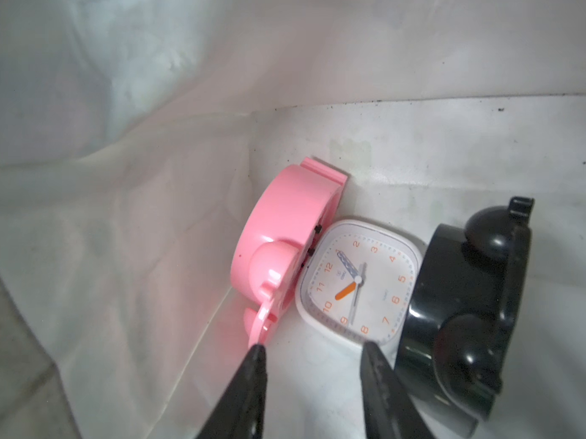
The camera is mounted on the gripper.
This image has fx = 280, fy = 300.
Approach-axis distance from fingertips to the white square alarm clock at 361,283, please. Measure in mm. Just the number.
100

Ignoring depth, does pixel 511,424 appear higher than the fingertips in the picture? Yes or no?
no

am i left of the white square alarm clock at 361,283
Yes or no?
yes

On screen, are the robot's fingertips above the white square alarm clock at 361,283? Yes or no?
no

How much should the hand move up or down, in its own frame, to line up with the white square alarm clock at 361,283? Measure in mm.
down 61

